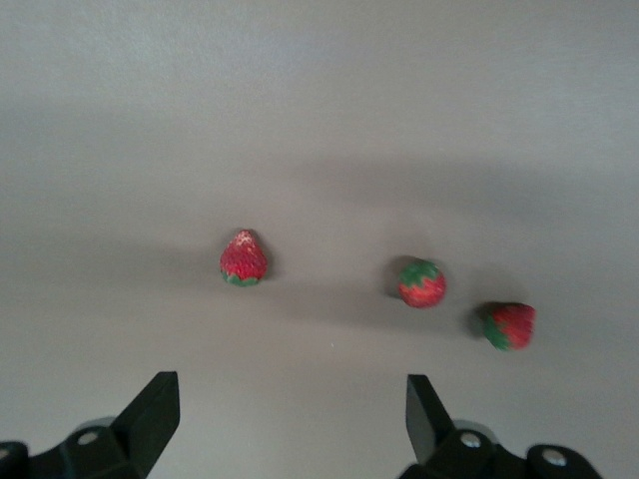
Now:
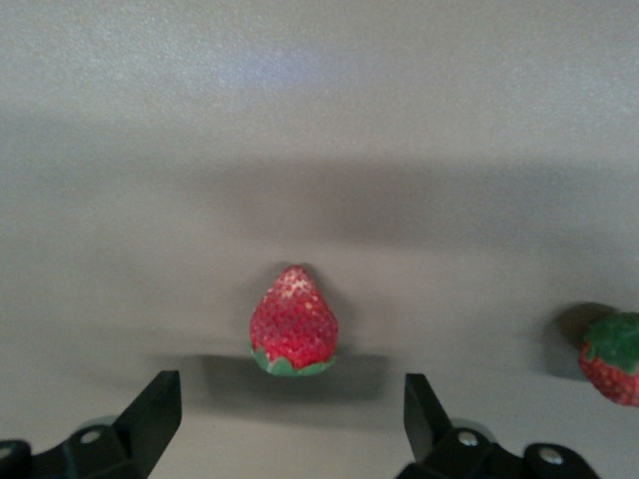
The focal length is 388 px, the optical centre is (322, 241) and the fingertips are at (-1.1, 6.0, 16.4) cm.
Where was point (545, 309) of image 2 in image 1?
[382, 258]
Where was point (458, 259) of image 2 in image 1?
[335, 230]
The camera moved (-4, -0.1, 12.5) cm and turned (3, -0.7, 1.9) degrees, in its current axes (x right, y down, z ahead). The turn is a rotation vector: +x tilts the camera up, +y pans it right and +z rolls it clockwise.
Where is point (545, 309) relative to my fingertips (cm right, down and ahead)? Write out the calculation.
Same point in image 1: (382, 258)
Lens distortion: small
Corrected for the turn = (382, 258) rotated by (-3, 0.7, -1.9) degrees = (388, 276)
Shift in x = 388 − 545 = -157 px
Pixels from centre = 388 − 322 = 66 px
Depth = (focal length × move right − pixels from centre × move ahead) / shift = (388 × (-4) − 66 × 12.5) / (-157) = (-1552 − 825) / (-157) = -2377 / (-157) = 15.1 cm
Right of the camera ≈ 8.8 cm
Down from the camera ≈ 2.7 cm
Offset = (right, down, depth) − fingertips = (8.8, 2.7, 15.1) − (-1.1, 6.0, 16.4) = (9.9, -3.3, -1.3) cm
If I closed now, would that point be between the fingertips? no
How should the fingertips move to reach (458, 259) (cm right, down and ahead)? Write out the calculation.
Same point in image 1: (335, 230)
Lens distortion: small
Corrected for the turn = (335, 230) rotated by (-3, 0.7, -1.9) degrees = (340, 250)
Shift in x = 340 − 458 = -118 px
Pixels from centre = 340 − 322 = 18 px
Depth = (focal length × move right − pixels from centre × move ahead) / shift = (388 × (-4) − 18 × 12.5) / (-118) = (-1552 − 225) / (-118) = -1777 / (-118) = 15.1 cm
Right of the camera = (x − centre x) × depth / focal length = (458 − 322) × 15.1 / 388 = 5.3 cm
Down from the camera = (y − centre y) × depth / focal length = (259 − 241) × 15.1 / 388 = 0.7 cm
Offset = (right, down, depth) − fingertips = (5.3, 0.7, 15.1) − (-1.1, 6.0, 16.4) = (6.4, -5.3, -1.3) cm
If I closed now, would that point be between the fingertips? no
